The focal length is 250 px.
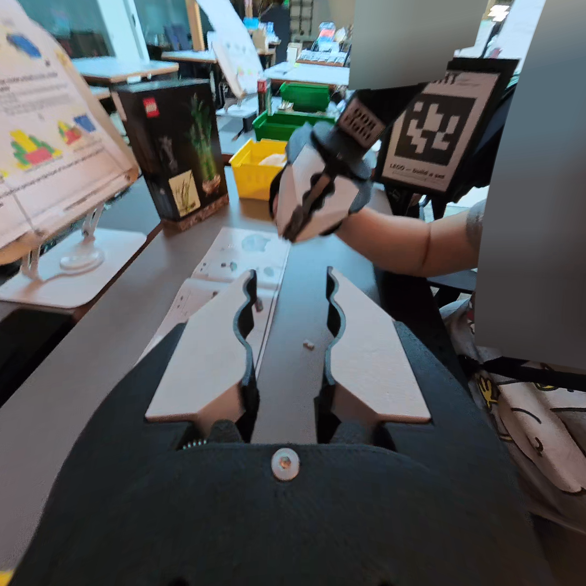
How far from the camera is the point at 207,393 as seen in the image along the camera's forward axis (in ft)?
0.223

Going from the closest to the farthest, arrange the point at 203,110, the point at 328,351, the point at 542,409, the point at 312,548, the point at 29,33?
the point at 312,548 < the point at 328,351 < the point at 542,409 < the point at 29,33 < the point at 203,110

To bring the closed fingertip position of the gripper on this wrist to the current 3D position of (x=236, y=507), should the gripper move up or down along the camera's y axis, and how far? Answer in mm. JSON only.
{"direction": "down", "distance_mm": 53}

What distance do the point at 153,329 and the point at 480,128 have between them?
0.842 m

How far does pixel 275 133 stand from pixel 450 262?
2.470 feet

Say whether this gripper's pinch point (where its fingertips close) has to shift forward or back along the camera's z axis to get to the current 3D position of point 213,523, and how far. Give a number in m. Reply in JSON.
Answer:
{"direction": "back", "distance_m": 0.110}

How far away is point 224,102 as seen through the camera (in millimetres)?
4449

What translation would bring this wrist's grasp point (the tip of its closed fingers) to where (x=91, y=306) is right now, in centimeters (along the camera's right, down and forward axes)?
(-35.3, 3.8, 27.8)

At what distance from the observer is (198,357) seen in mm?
79

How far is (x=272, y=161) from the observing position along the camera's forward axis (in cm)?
72.6

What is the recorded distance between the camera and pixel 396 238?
411 millimetres

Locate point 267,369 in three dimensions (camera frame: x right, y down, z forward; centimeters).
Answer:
(-3.8, 11.1, 35.9)

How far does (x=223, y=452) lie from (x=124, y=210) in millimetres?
770

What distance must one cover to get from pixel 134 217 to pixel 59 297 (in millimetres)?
281

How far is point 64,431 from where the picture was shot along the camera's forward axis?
291 mm

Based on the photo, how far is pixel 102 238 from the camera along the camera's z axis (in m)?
0.547

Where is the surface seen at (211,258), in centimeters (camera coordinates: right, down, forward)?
(-17.4, -7.3, 52.2)

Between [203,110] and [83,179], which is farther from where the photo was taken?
[203,110]

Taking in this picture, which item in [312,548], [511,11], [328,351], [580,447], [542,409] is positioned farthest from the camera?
[511,11]

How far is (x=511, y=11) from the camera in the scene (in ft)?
8.041

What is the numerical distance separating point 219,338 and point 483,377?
39.5cm

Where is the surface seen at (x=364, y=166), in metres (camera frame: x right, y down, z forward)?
(0.073, -0.128, 0.249)

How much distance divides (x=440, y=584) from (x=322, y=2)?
25.233ft

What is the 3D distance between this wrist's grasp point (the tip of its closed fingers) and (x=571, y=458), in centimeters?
34.4

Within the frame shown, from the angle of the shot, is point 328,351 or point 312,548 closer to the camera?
point 312,548

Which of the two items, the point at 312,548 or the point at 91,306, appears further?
the point at 91,306

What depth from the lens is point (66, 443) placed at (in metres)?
0.283
